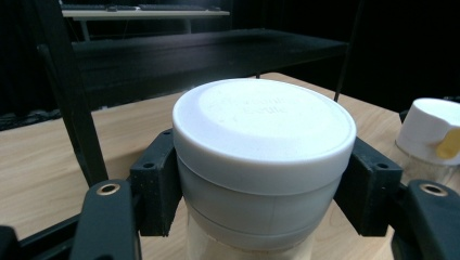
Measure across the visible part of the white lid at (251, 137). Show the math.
Physical span ≈ 5.4 cm
Edge pixels: (174, 137), (355, 137)
Apparent span = 355 - 174 = 181 px
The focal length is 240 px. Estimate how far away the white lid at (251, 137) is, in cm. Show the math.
Depth = focal length * physical span / apparent span = 240 * 5.4 / 181 = 7.2 cm
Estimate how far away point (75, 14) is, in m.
1.11
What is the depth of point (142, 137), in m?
0.43
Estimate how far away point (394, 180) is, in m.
0.07
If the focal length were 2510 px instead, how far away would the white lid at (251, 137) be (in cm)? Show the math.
Depth = focal length * physical span / apparent span = 2510 * 5.4 / 181 = 74.9 cm
